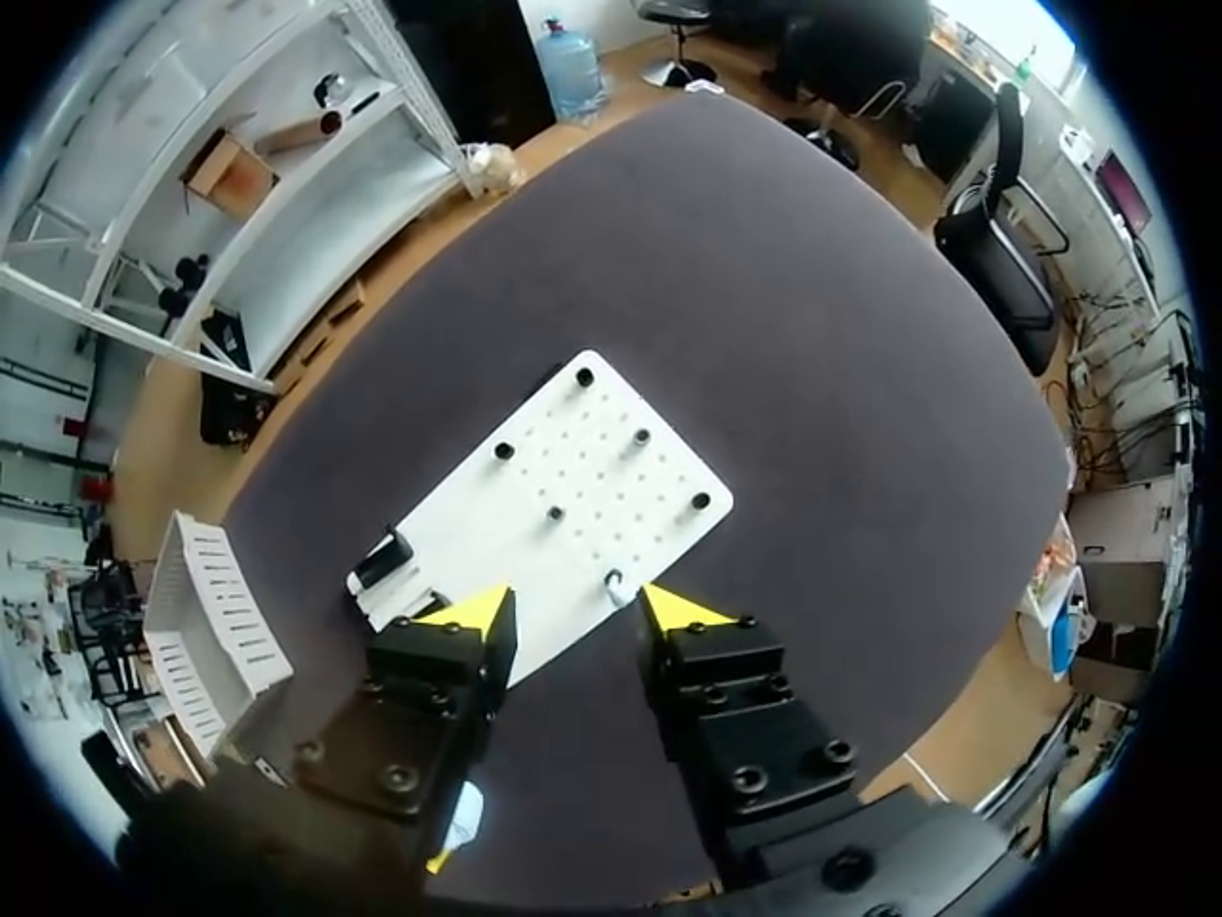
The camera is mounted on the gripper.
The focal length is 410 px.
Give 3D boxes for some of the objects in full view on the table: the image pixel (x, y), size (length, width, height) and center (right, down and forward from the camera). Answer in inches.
- white pegboard: [585, 480], [11.3, 6.2, 0.6], [-2.7, 2.7, 11.2] in

